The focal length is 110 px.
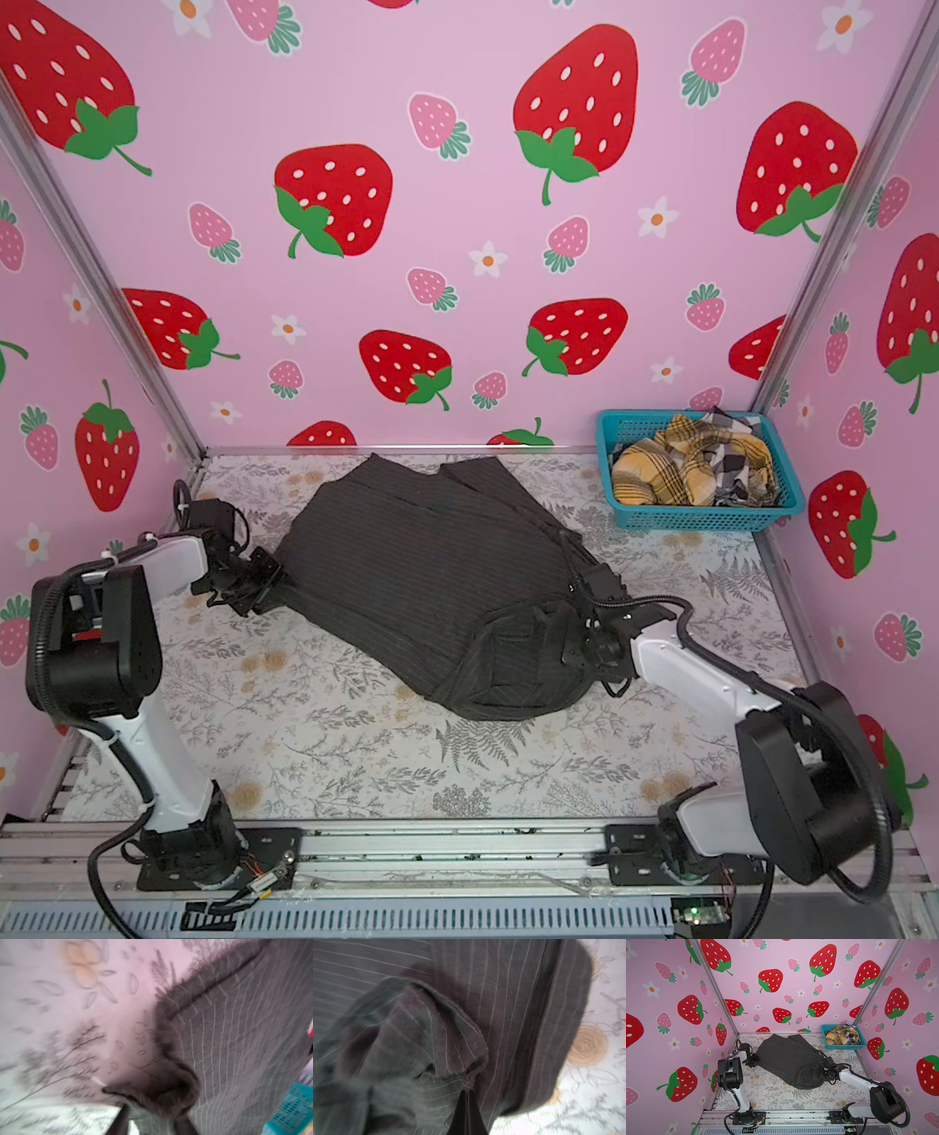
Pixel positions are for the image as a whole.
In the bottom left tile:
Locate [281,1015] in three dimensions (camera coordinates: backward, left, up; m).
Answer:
(-0.135, -0.160, 0.030)

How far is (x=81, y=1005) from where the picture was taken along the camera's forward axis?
0.176 ft

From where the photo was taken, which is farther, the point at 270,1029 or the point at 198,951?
the point at 270,1029

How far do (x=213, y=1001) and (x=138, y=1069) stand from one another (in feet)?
0.237

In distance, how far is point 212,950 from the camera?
0.071 m

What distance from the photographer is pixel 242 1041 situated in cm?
11.6

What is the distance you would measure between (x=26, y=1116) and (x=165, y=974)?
0.371 feet

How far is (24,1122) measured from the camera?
6.5 cm

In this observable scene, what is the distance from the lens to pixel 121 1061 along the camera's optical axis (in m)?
0.076

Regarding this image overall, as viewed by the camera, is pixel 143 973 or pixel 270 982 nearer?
pixel 143 973

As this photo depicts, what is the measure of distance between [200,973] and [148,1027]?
0.158 feet

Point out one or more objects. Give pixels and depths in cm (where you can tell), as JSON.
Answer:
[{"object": "shirt", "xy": [237, 1040], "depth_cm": 11.1}, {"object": "teal mesh basket", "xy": [295, 1110]}]

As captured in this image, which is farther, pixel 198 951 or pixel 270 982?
pixel 270 982

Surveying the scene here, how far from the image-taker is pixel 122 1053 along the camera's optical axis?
7.4 cm

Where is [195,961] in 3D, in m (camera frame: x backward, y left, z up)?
(-0.069, -0.027, 0.047)

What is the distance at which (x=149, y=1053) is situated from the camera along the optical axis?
3.32 inches

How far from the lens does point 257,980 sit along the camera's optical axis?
0.086 meters

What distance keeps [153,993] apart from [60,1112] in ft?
0.309
